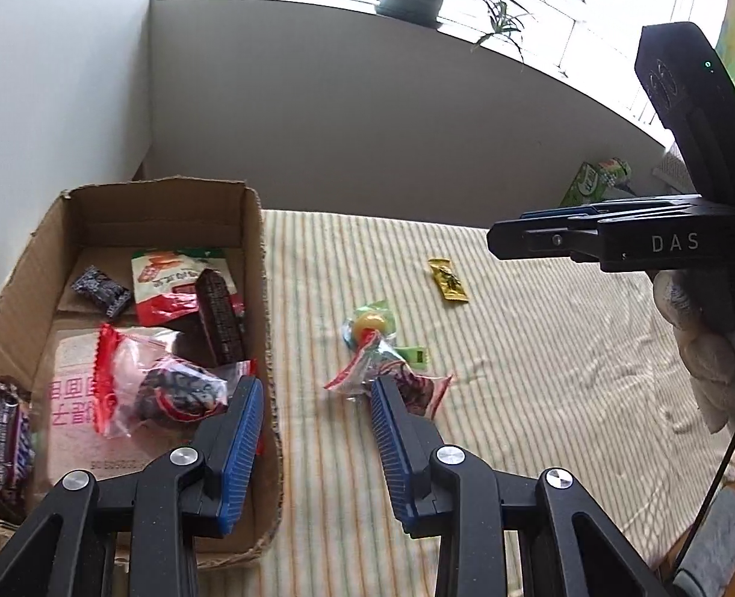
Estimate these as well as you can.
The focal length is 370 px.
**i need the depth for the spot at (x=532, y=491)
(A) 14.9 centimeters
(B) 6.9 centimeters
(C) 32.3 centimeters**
B

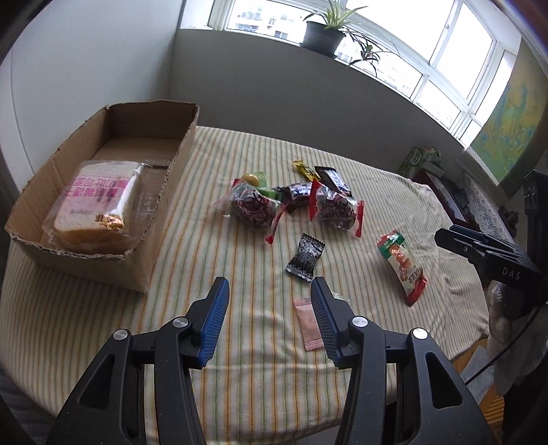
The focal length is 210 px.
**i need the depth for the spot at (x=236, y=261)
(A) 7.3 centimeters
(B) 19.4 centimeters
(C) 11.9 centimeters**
B

